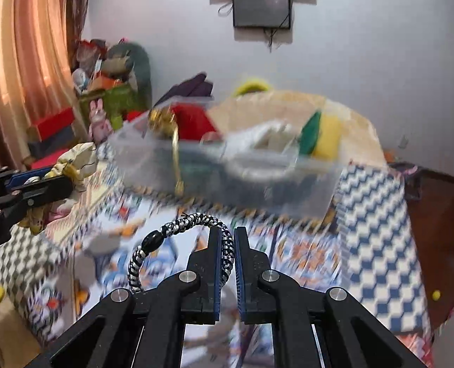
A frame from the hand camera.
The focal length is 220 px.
(1) What distance separates the patterned bed near [378, 230] from the camera (mm)? Roughly is fine.
Solution: 192 mm.
(2) distance camera pixel [296, 108]
Give it in mm. Roughly is fine.
Solution: 754 mm.
(3) depth from camera for pixel [124, 299]
Give it in mm. Roughly is fine.
Solution: 63 mm.
(4) If you measured straight from the patterned bed near [378, 230] to pixel [329, 298] with a ruler, what would you get (mm)? Roughly is fine.
Solution: 182 mm.
(5) Let me know the depth of pixel [329, 298]. Give it in mm. Roughly is fine.
Solution: 64 mm.
(6) Depth of pixel [233, 77] from the viewer (mm)? Roughly is fine.
Solution: 1506 mm.
(7) camera to pixel [38, 190] distance pls
Give it in mm. Roughly is fine.
Solution: 112 mm.
